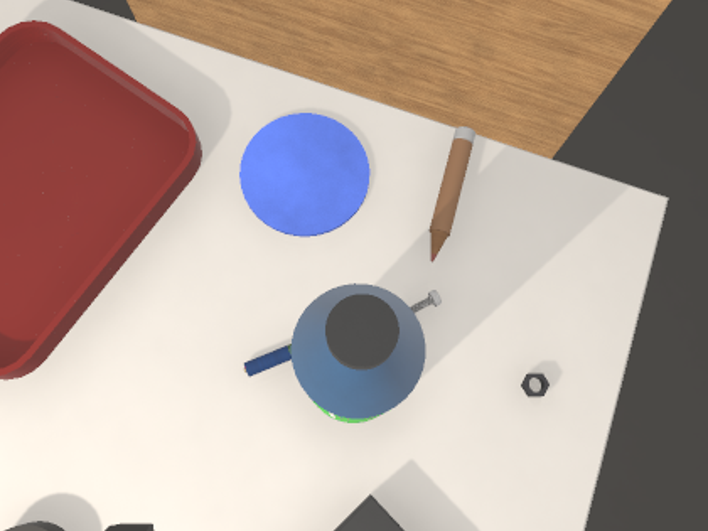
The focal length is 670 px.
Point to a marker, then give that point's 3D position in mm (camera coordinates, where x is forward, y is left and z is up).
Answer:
[450,187], at (487, -70, 56)

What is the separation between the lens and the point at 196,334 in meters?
0.473

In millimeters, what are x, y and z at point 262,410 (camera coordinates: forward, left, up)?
(460, 64, -101)

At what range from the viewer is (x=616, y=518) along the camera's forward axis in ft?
4.252

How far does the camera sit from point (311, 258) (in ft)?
1.601

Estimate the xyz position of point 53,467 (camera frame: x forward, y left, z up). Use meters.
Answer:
(0.449, 0.202, -0.136)

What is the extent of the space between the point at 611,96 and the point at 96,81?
4.254 feet

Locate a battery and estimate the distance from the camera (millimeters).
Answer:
(268, 361), 459 millimeters

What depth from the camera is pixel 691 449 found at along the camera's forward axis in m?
1.332

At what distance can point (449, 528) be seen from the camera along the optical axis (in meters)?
0.443

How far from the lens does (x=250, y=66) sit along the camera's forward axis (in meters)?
0.525

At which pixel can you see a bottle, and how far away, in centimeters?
(358, 346), 26.8 centimeters

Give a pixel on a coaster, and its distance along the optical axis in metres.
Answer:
[304, 174], 0.500 metres

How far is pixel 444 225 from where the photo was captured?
1.575ft

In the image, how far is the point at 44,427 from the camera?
17.92 inches

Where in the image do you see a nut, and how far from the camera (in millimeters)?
[541,380], 462 millimeters

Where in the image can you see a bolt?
(427, 302)
